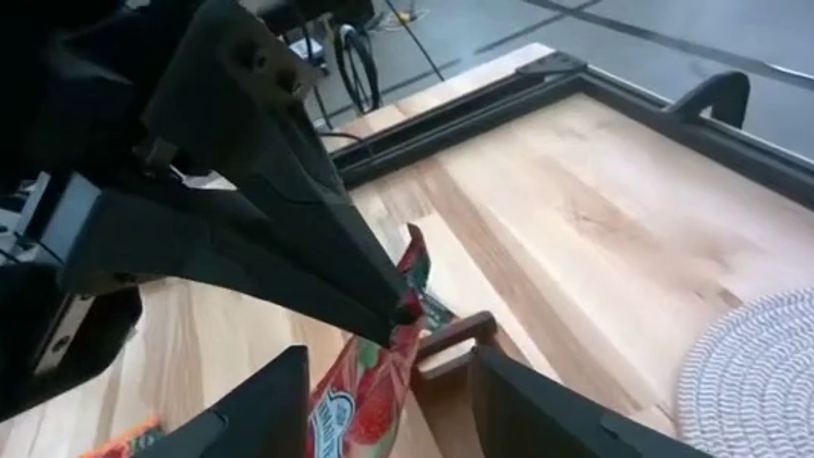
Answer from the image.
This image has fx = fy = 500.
* **offset from gripper axis to the red tea bag near (352,412):** 0.8 cm left / 2.0 cm down.
* **axial distance tip to the red tea bag near (352,412):** 0.9 cm.
